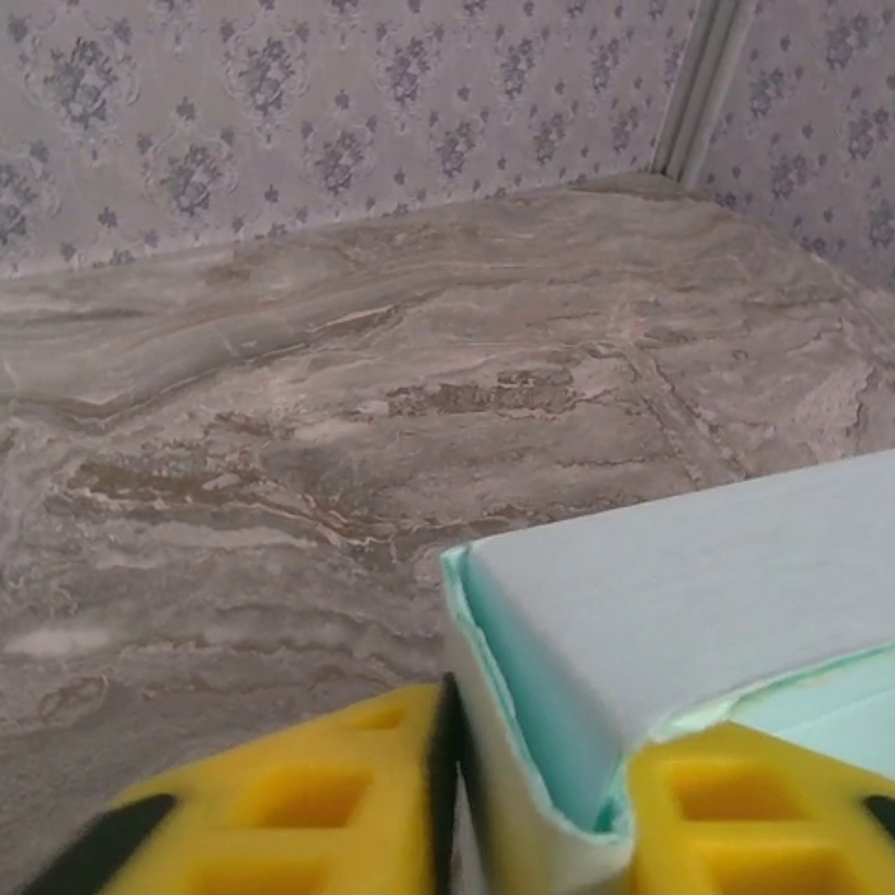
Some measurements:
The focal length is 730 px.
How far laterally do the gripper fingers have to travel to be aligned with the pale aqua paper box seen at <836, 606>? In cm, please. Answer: That's 3.3 cm right.
